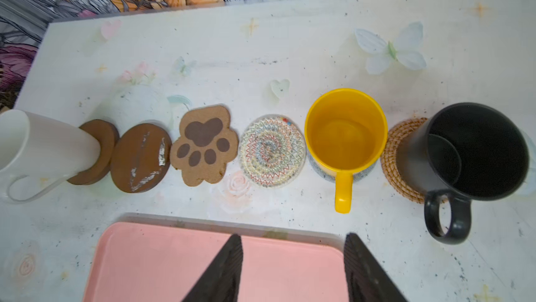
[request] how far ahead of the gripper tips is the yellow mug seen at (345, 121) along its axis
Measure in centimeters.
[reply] 20.4 centimeters more.
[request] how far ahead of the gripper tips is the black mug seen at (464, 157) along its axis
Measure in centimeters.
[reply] 14.7 centimeters more.
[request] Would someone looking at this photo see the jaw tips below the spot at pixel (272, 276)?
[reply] No.
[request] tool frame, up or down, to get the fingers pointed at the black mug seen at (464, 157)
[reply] In the gripper's frame, pointing straight at the black mug seen at (464, 157) requires the gripper to move down.
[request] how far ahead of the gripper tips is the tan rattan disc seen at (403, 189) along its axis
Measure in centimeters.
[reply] 14.8 centimeters more.
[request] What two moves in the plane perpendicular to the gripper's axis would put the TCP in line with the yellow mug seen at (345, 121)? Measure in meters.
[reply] The sideways and vertical offset from the gripper's axis to the yellow mug seen at (345, 121) is 0.078 meters right and 0.041 meters down.
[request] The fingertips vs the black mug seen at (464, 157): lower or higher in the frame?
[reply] In the frame, the fingertips appear lower than the black mug seen at (464, 157).
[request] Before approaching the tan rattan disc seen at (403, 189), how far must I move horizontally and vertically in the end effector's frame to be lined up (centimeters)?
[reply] It's 14.9 centimeters right and 10.6 centimeters down in the gripper's frame.
